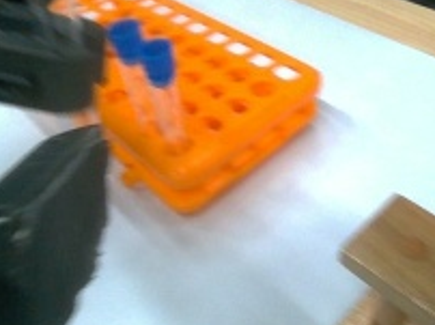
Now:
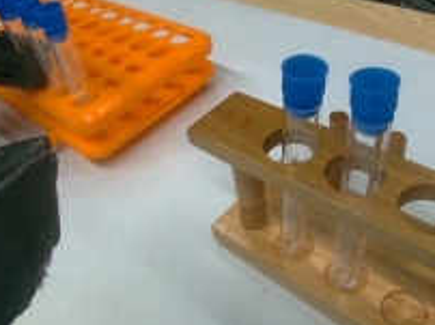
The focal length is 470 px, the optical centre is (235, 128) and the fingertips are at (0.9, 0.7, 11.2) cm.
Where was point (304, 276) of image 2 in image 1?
out of view
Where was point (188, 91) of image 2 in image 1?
[288, 133]
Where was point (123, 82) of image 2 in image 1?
[224, 125]
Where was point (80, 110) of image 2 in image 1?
[175, 160]
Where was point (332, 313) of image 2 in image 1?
out of view
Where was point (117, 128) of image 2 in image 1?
[211, 177]
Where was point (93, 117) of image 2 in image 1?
[190, 170]
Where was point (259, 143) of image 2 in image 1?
out of view
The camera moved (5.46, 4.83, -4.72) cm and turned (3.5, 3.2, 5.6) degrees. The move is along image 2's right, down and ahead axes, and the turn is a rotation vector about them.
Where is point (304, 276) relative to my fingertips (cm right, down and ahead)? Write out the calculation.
Same point in image 1: out of view, so can't triangulate
Depth ≈ 22.5 cm
Right of the camera = (x − centre x) × depth ÷ focal length = (304 − 235) × 22.5 ÷ 470 = 3.3 cm
Down from the camera = (y − centre y) × depth ÷ focal length = (276 − 128) × 22.5 ÷ 470 = 7.1 cm
Offset = (right, down, depth) − fingertips = (3.3, 7.1, 22.5) − (0.9, 0.7, 11.2) = (2.4, 6.4, 11.3) cm
Between the fingers? no
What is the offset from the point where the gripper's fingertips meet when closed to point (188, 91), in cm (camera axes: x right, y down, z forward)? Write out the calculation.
Same point in image 1: (288, 133)
Lens distortion: small
With the camera's turn undone = (288, 133) rotated by (-3.5, -3.2, -5.6) degrees = (263, 158)
Parallax in x = 263 − 188 = 75 px
Pixels from centre = 263 − 235 = 28 px
Depth = (focal length × move right − pixels from centre × move ahead) ÷ parallax = (470 × 5.46 − 28 × (-4.72)) ÷ 75 = (2566.2 − (-132.16)) ÷ 75 = 2698.36 ÷ 75 = 36.0 cm
Right of the camera = (x − centre x) × depth ÷ focal length = (188 − 235) × 36.0 ÷ 470 = -3.6 cm
Down from the camera = (y − centre y) × depth ÷ focal length = (91 − 128) × 36.0 ÷ 470 = -2.8 cm
Offset = (right, down, depth) − fingertips = (-3.6, -2.8, 36.0) − (0.9, 0.7, 11.2) = (-4.5, -3.5, 24.8) cm
Between the fingers? no
